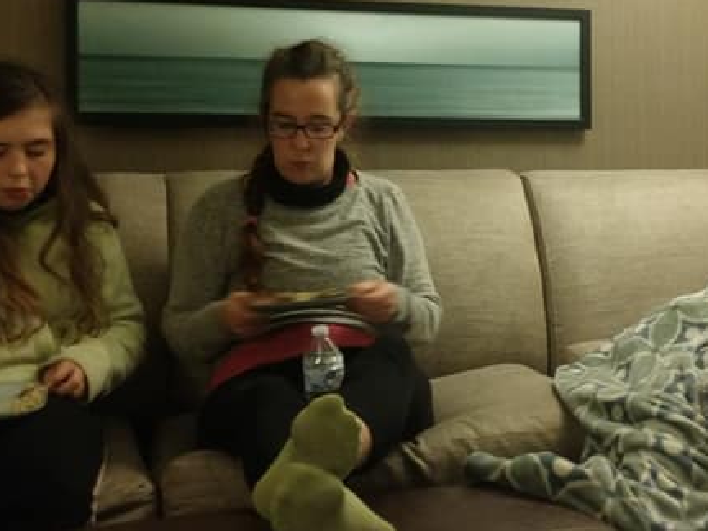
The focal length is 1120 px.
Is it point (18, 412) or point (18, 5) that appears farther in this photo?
point (18, 5)

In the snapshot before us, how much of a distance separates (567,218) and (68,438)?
1.19 metres

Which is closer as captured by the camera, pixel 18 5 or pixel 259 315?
pixel 259 315

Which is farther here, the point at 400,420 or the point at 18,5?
the point at 18,5

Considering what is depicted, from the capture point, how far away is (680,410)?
1.79 metres

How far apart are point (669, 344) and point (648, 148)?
38.1 inches

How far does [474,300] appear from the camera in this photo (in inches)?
92.3

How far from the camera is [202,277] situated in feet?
6.69

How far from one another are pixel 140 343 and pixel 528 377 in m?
0.72

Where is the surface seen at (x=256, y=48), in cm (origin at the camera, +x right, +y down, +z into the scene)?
(-22, -49, 254)

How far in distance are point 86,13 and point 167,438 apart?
100cm

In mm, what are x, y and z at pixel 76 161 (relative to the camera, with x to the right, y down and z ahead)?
(-476, -183, 2010)

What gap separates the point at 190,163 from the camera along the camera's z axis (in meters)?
2.58

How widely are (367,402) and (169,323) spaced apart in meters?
0.44

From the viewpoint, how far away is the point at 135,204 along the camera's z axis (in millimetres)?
2273

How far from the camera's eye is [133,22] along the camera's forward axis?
8.16ft

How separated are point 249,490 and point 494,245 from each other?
0.86m

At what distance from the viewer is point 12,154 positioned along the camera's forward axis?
74.0 inches

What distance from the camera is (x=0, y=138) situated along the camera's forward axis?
187 cm

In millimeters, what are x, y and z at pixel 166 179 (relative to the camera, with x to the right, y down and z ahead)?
(-379, -179, 2354)

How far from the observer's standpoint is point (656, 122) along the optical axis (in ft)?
9.28
